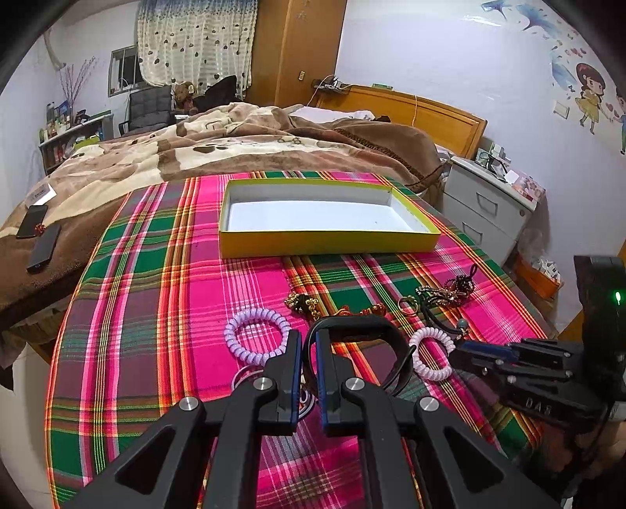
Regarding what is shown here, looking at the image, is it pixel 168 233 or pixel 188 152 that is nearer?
pixel 168 233

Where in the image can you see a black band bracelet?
(363, 325)

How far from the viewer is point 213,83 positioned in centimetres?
177.6

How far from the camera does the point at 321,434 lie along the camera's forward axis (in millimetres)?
131

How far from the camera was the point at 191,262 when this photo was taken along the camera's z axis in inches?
9.16

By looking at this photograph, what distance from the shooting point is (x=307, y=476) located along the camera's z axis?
0.354ft

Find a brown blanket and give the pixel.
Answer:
[235, 145]

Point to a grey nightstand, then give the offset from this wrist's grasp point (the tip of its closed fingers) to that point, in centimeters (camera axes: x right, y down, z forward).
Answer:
(489,204), offset (69.6, -30.6, 58.5)

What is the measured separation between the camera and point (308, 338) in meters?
0.124

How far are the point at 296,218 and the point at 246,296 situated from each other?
5.99 inches

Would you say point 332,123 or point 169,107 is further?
point 169,107

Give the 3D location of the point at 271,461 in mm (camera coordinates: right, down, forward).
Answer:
(-24, 115, 113)

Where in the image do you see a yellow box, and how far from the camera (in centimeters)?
(328, 242), 25.9 centimeters

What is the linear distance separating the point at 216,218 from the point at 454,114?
140.8 cm

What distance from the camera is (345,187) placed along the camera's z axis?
37.8 centimetres

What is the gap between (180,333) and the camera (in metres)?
0.170

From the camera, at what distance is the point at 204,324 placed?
0.181m

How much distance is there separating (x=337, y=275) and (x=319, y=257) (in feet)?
0.102

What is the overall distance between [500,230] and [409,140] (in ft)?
1.713

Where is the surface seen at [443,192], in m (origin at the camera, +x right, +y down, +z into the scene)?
(0.566, -0.347, 0.871)

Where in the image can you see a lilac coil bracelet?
(256, 341)

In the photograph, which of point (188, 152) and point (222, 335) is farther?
point (188, 152)
